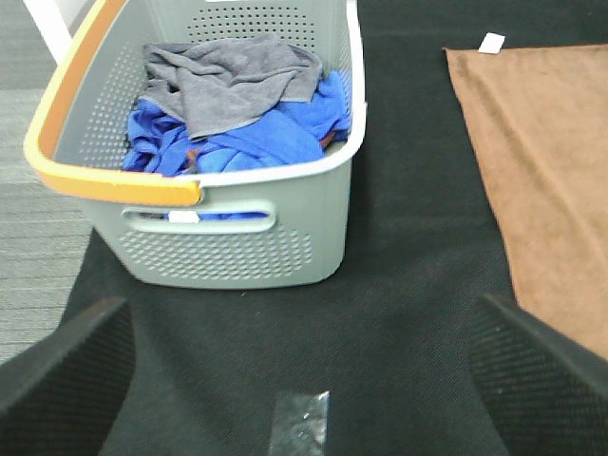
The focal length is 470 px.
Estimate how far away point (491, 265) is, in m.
0.489
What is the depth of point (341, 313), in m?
0.467
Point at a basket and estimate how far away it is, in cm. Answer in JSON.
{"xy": [77, 144], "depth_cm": 42.7}
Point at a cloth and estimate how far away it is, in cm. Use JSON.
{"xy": [218, 85], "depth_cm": 60.7}
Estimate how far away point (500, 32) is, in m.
0.741
